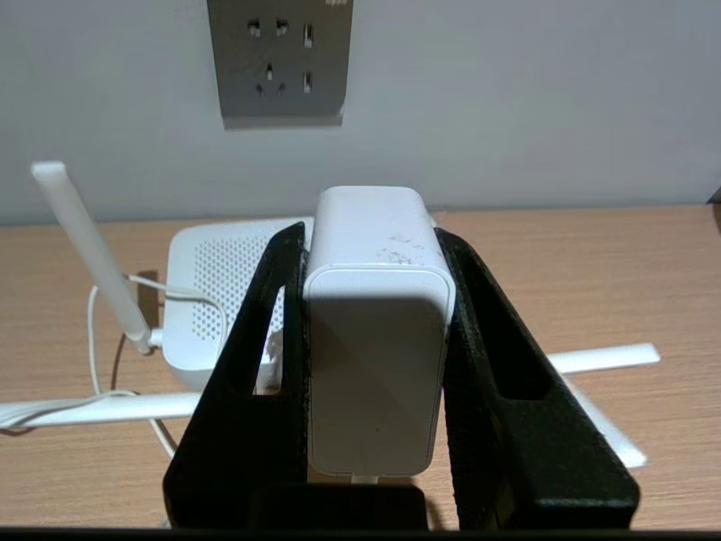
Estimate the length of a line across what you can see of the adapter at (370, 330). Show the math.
Actual size ≈ 2.5 cm
Opposite edges: (311, 329), (448, 333)
Size in pixels = sqrt((448 - 311)^2 + (333 - 329)^2) = 137 px
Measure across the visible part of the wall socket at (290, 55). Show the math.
Actual size ≈ 8.2 cm
Opposite edges: (213, 57), (349, 55)
Size in pixels = sqrt((349 - 213)^2 + (57 - 55)^2) = 136 px
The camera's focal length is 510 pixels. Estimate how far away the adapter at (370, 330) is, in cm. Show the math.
Distance from the camera = focal length * actual size / size in pixels = 510 * 2.5 / 137 = 9.3 cm
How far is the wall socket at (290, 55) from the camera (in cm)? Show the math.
Distance from the camera = focal length * actual size / size in pixels = 510 * 8.2 / 136 = 30.8 cm
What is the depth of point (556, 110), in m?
0.37
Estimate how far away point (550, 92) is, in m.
0.36
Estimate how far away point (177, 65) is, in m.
0.31
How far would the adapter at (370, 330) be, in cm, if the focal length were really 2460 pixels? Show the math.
Distance from the camera = focal length * actual size / size in pixels = 2460 * 2.5 / 137 = 44.9 cm
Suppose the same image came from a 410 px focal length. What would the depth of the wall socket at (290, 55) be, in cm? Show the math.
Distance from the camera = focal length * actual size / size in pixels = 410 * 8.2 / 136 = 24.7 cm
